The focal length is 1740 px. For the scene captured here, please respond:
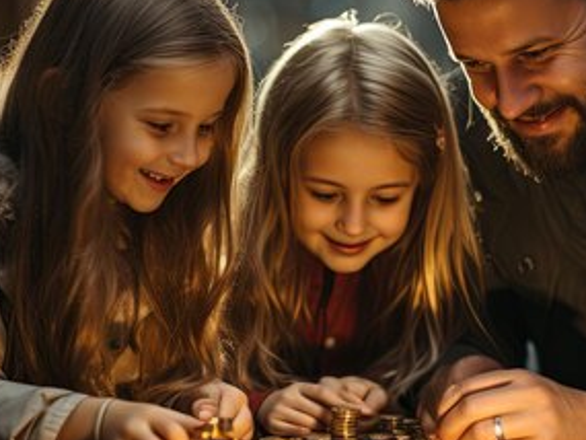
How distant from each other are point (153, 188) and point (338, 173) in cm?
55

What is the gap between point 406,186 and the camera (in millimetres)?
3891

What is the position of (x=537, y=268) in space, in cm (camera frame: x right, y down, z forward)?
(53, 10, 377)

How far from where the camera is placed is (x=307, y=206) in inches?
153

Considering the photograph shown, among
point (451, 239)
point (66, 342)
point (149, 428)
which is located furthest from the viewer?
point (451, 239)

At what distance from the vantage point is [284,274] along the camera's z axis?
3940 millimetres

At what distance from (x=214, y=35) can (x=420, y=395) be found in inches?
33.8

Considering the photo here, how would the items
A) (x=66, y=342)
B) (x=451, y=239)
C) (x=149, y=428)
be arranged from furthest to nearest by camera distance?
(x=451, y=239)
(x=66, y=342)
(x=149, y=428)

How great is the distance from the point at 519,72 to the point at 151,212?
87 cm

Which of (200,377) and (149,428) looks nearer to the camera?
(149,428)

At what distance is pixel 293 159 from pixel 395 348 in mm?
493

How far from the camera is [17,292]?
126 inches

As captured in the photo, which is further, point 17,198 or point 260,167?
point 260,167

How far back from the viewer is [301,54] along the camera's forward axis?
4171 millimetres

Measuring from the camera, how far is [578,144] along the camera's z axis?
3.41 metres

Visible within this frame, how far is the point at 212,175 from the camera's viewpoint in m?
3.68

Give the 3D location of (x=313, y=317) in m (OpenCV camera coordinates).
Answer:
(0.05, 0.22, 3.99)

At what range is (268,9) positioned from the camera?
42.2 m

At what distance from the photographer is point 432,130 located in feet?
13.1

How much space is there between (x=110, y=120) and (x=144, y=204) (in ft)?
0.60

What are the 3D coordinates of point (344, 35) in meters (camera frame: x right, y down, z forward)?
(0.12, -0.44, 4.19)

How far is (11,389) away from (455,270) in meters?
1.31

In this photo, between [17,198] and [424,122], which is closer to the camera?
[17,198]
